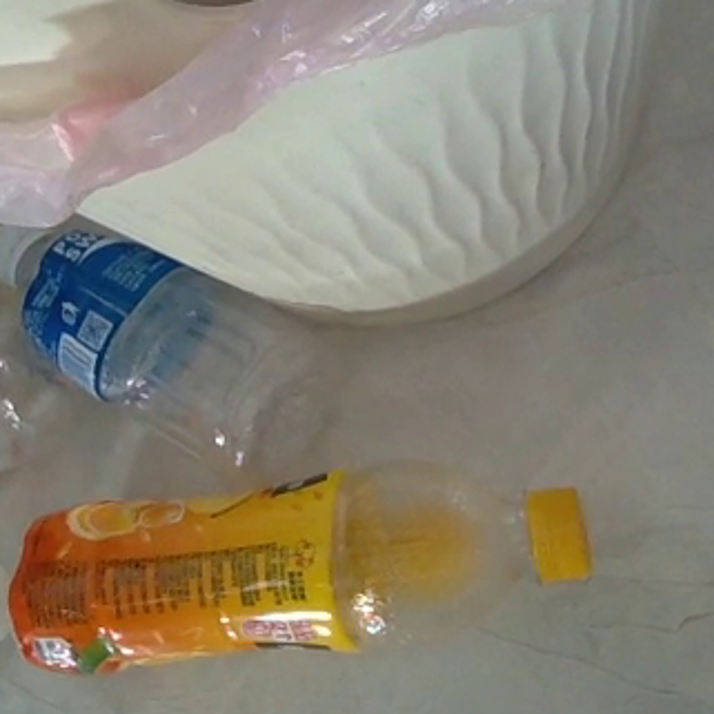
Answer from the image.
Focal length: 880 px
Q1. Sharing only one half of the picture, right or left, which half would mostly show the blue-labelled bottle located at (112,316)?
A1. left

Q2. If you crop this photo a little at a time from the top edge, which of the blue-labelled bottle located at (112,316) or the orange-labelled bottle located at (187,574) gets cut off first?
A2. the blue-labelled bottle

